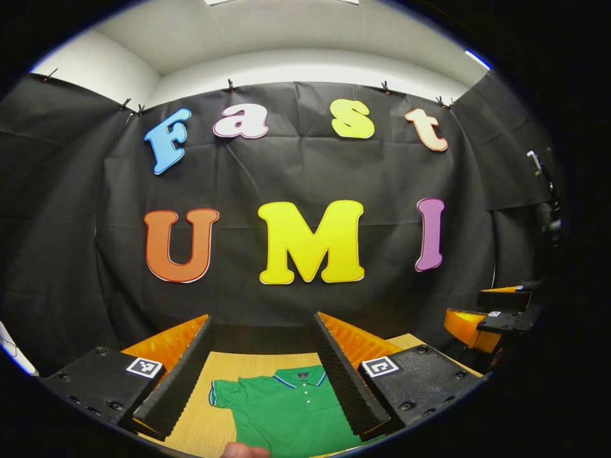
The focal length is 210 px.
> What's the range from the camera to the point at (156,255)?
22.3 in
> Which object has the greater depth, the point at (107,288) or the point at (388,105)?
The point at (388,105)
> How far from the point at (110,187) is the point at (156,255)?
16.1 in
